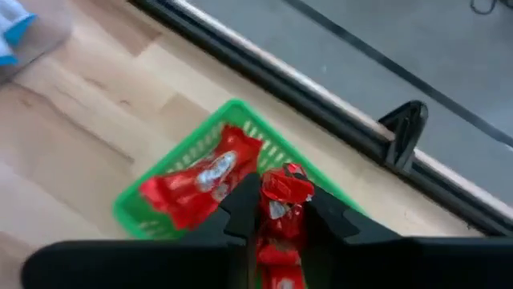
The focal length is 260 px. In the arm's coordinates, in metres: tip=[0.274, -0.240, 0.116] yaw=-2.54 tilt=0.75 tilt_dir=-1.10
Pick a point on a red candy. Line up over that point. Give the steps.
Red candy: at (280, 196)
Going straight down, the gripper lands at: (251, 218)
Offset right in the image ≈ -0.005 m (measured in the arm's xy plane; from this camera angle, the point appears right of the landing spot)
Offset up in the image ≈ -0.007 m (measured in the arm's xy plane; from this camera angle, the point appears above the landing spot)
Image right, in the arm's axes = (cos(yaw), sin(yaw)) = (cos(-2.54), sin(-2.54)) = (-0.824, -0.566)
Image up, in the arm's axes = (-sin(yaw), cos(yaw)) = (0.566, -0.824)
Move = offset right × image right + offset up × image up = -0.005 × (-0.824, -0.566) + (-0.007) × (0.566, -0.824) = (0.000, 0.009) m
Goal = tip + move = (0.274, -0.240) + (0.000, 0.009) = (0.274, -0.231) m
Distance to move = √(0.000² + 0.009²) = 0.009 m
Lined up already (within 0.02 m)? 0.009 < 0.02, so yes
